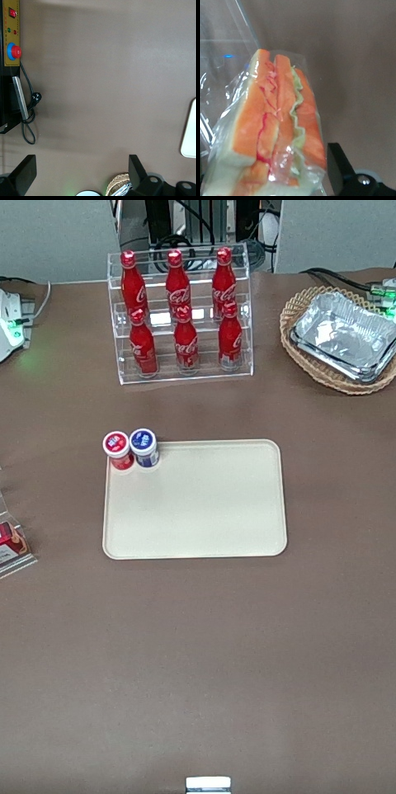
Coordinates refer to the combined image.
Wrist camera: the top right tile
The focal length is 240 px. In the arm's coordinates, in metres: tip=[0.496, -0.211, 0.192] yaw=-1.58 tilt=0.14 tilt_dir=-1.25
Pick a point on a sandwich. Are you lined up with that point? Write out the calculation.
Sandwich: at (275, 133)
Where the gripper would land: (265, 147)
Offset right in the image ≈ 0.003 m
Offset up in the image ≈ 0.025 m
Image right, in the arm's axes = (cos(yaw), sin(yaw)) = (cos(-1.58), sin(-1.58)) = (-0.009, -1.000)
Image up, in the arm's axes = (-sin(yaw), cos(yaw)) = (1.000, -0.009)
Move = offset right × image right + offset up × image up = 0.003 × (-0.009, -1.000) + 0.025 × (1.000, -0.009) = (0.025, -0.003) m
Target = tip + move = (0.496, -0.211) + (0.025, -0.003) = (0.521, -0.214) m
Distance to move = √(0.025² + (-0.003)²) = 0.025 m
Lined up (within 0.02 m)? 0.025 ≥ 0.02, so no
